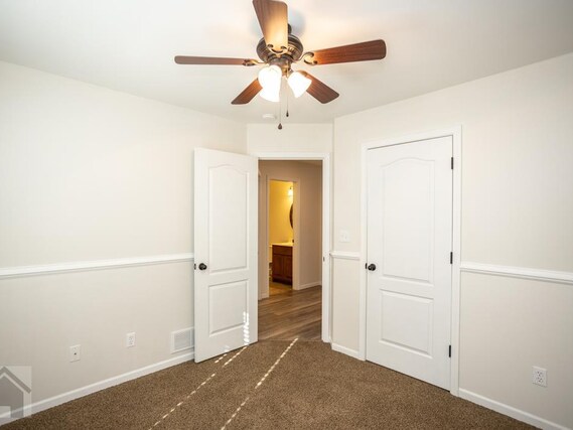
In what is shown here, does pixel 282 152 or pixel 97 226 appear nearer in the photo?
pixel 97 226

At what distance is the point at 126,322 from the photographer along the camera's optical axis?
263cm

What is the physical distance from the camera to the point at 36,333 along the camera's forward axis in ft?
7.20

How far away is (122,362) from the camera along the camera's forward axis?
2615mm

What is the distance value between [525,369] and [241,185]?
9.17 feet

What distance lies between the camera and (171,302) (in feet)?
9.62

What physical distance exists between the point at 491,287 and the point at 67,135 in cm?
342

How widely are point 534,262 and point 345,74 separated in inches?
73.5

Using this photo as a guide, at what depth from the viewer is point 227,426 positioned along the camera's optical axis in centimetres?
208

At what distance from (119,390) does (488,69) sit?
12.3 ft

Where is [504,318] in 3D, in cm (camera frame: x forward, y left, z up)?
(226, -158, -75)

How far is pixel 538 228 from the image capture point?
2.13 meters

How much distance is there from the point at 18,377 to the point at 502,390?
3.45 metres

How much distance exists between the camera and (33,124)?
2.20m

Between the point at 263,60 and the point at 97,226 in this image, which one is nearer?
the point at 263,60

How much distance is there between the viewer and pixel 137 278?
2704mm

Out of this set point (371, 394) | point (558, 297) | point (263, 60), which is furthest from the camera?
point (371, 394)

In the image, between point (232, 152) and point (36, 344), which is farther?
point (232, 152)

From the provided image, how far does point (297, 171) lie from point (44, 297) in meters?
4.38

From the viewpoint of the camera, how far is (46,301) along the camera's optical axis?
2.24 metres

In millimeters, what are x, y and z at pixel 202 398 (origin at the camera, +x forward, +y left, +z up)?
(2385, 652, -1424)

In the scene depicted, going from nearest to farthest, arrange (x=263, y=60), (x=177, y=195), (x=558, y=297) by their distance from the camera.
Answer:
1. (x=263, y=60)
2. (x=558, y=297)
3. (x=177, y=195)

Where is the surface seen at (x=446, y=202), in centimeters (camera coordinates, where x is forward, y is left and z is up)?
(255, -131, 10)
